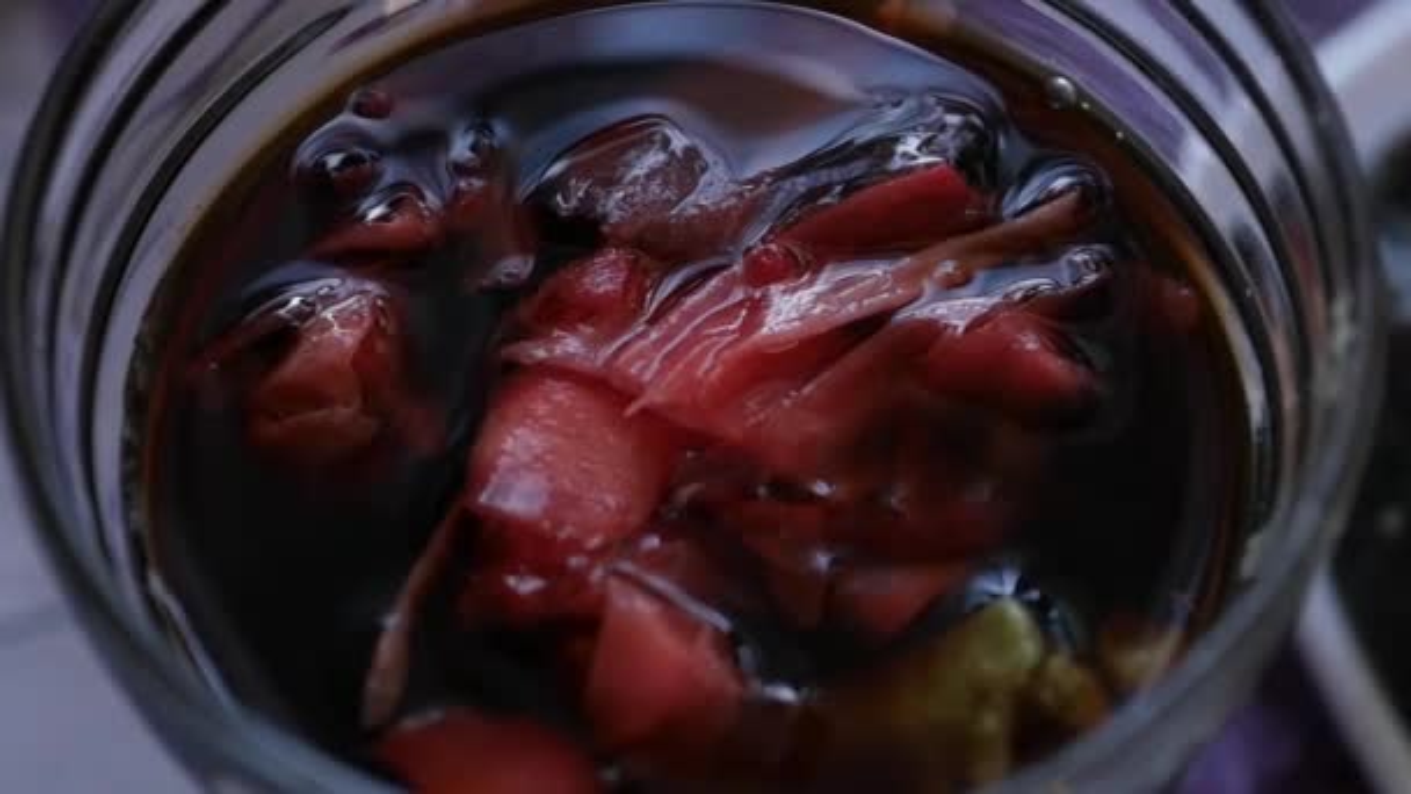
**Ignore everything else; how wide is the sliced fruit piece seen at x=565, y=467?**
Approximately 1.5 centimetres.

